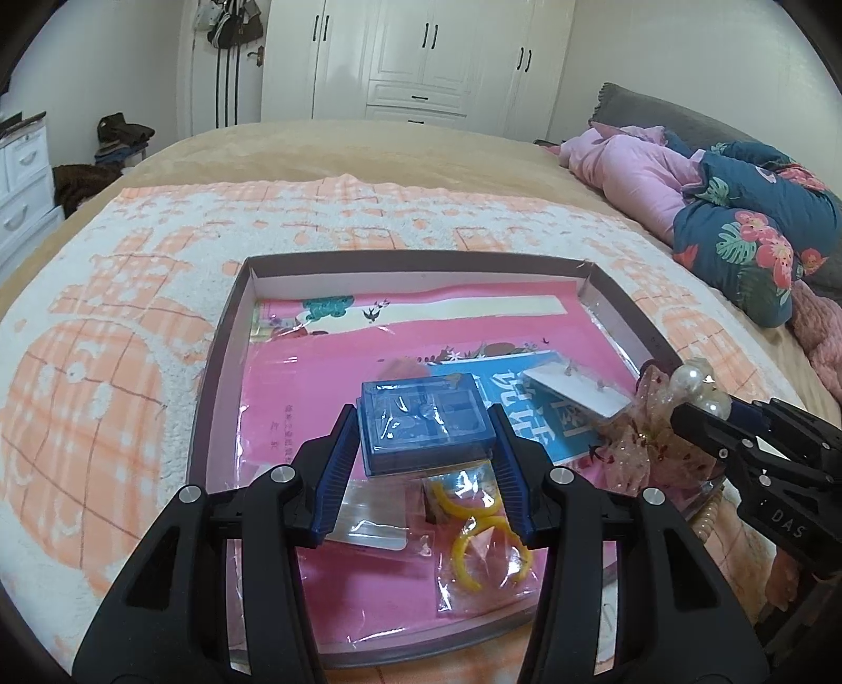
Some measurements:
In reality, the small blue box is 1.6in wide.
